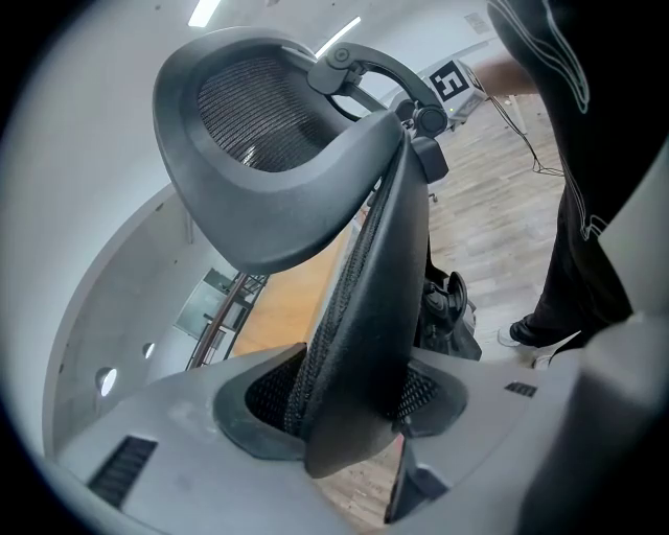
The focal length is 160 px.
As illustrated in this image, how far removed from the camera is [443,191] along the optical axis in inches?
62.40

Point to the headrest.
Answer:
[260, 157]

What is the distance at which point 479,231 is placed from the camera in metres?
1.02

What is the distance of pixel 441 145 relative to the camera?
7.394 ft

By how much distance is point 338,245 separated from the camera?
0.88m

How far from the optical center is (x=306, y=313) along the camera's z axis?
0.65 metres

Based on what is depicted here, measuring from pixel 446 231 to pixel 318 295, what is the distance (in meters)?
1.33

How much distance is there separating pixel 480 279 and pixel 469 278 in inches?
2.91

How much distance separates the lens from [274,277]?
4.654 ft

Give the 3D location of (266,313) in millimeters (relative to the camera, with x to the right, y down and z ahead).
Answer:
(-484, 322, 999)

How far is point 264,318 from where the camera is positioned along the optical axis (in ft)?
3.20

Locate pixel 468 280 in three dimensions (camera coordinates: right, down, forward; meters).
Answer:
(0.918, 0.095, 0.912)

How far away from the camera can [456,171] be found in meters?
1.60
